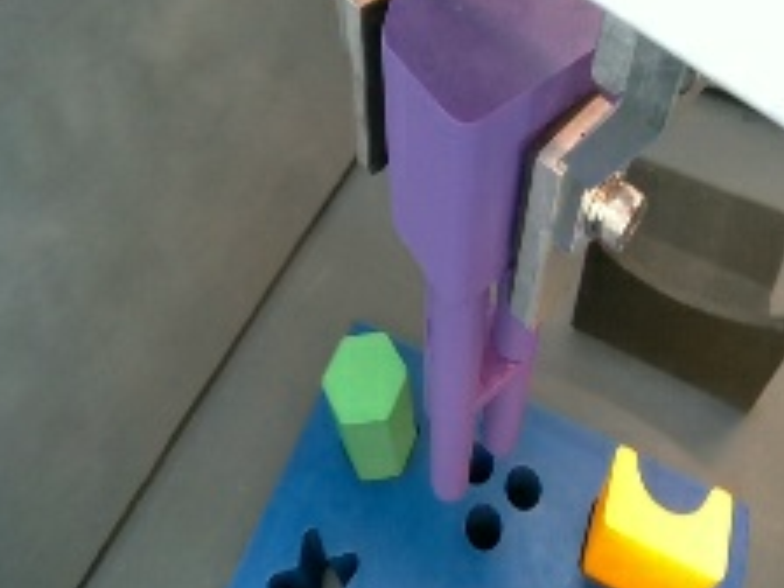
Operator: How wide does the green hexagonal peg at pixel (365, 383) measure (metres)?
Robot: roughly 0.036 metres
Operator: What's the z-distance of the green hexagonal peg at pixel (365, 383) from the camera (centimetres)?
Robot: roughly 25.9 centimetres
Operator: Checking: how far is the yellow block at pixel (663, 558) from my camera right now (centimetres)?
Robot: roughly 21.9 centimetres
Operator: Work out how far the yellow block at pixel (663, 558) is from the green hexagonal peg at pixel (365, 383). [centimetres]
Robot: roughly 13.9 centimetres
